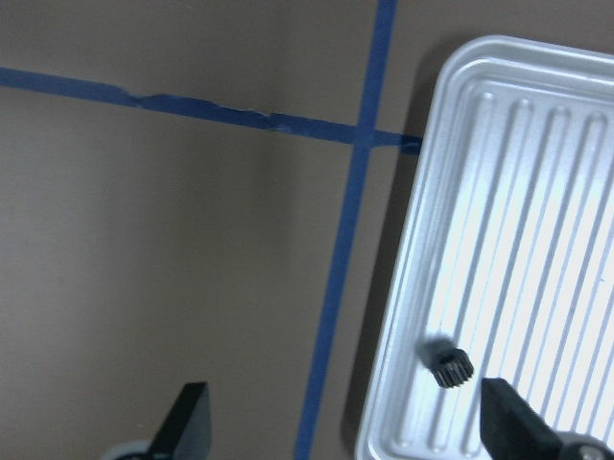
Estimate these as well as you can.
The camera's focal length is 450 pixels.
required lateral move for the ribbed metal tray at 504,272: Right
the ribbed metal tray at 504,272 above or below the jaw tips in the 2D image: Above
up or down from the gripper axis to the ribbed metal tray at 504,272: Up
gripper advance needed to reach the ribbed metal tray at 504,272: 9.2 centimeters
